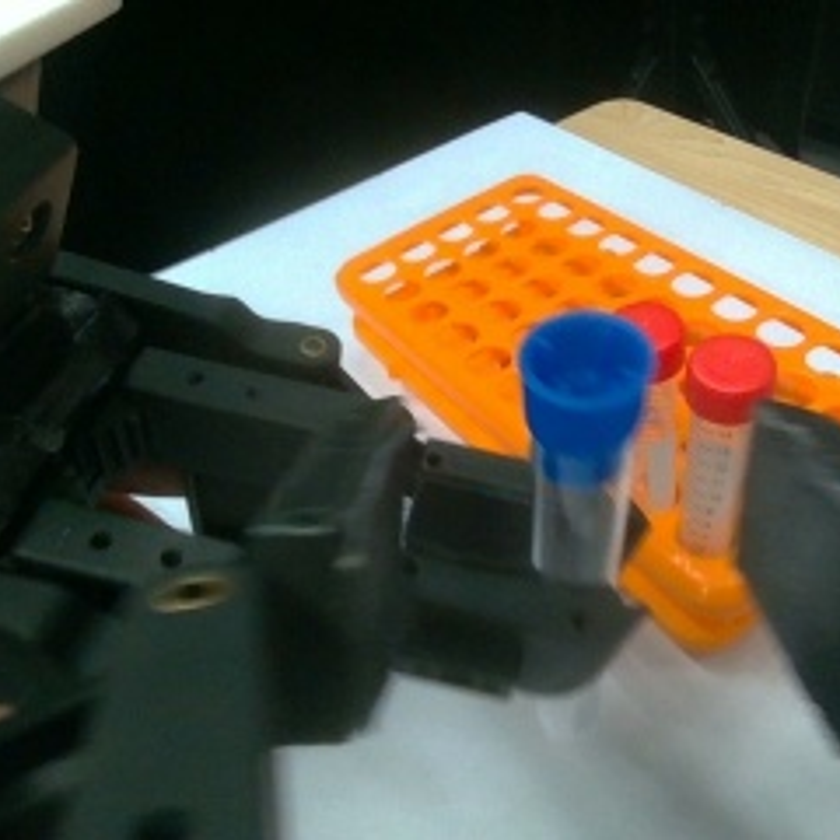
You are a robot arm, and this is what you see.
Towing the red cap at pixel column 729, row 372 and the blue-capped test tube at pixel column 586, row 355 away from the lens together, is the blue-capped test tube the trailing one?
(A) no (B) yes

(B) yes

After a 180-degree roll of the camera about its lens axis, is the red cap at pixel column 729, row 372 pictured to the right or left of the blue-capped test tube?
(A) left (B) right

(A) left

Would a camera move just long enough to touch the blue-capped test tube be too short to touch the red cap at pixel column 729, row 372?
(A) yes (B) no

(A) yes

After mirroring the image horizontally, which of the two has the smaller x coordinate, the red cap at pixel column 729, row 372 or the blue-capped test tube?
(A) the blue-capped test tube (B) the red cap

(B) the red cap

